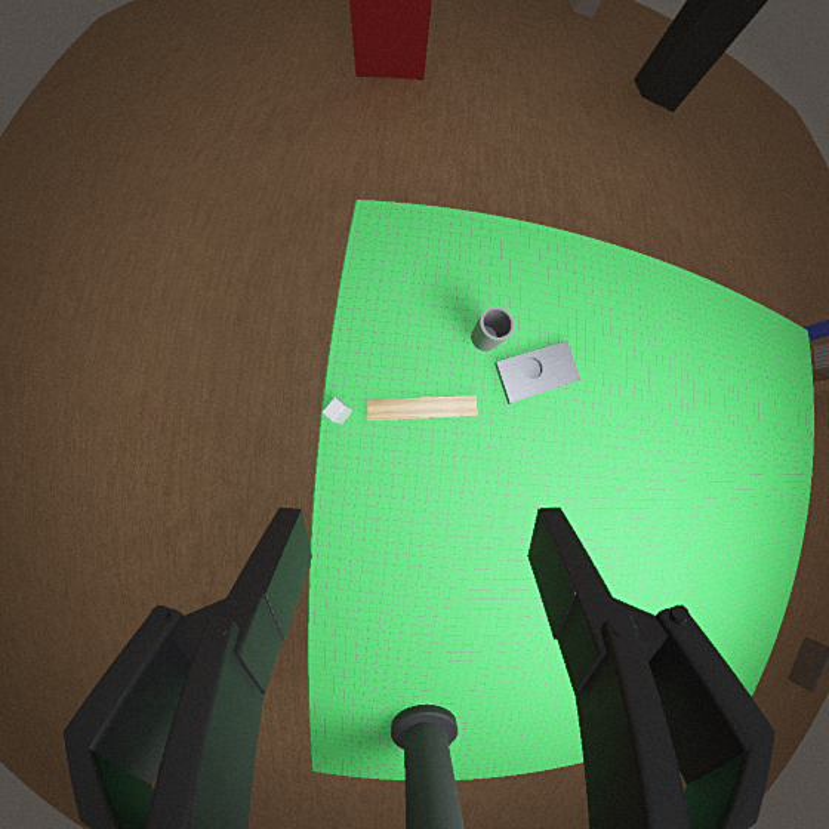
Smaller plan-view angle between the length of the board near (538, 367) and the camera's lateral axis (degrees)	18 degrees
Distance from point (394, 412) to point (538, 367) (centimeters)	17cm
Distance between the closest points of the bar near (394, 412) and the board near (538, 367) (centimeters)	3cm
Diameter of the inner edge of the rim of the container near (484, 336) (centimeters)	3cm
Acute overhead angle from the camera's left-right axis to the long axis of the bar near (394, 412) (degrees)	3 degrees
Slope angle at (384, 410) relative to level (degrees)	1 degree
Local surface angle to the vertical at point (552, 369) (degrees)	90 degrees
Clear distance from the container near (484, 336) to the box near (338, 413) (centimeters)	15cm
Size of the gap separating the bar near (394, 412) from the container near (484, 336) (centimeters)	5cm
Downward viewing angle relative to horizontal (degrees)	86 degrees
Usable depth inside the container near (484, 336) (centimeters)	5cm
